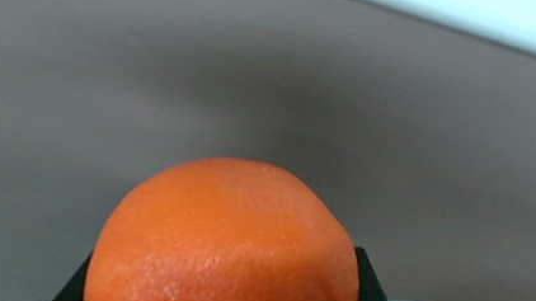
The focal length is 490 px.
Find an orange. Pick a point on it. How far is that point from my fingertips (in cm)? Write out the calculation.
Where the fingertips would meet: at (228, 267), depth ≈ 16.4 cm
Orange: at (222, 276), depth ≈ 11.9 cm
Forward = object depth − fingertip depth = 11.9 − 16.4 = -4.5 cm
Right of the fingertips ≈ 0.1 cm
Down from the fingertips ≈ -1.5 cm
Total distance = √(forward² + right² + down²) = √((-4.5)² + 0.1² + (-1.5)²) = 4.7 cm
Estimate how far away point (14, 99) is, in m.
0.257
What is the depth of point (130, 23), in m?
0.248
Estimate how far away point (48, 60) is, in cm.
25.2
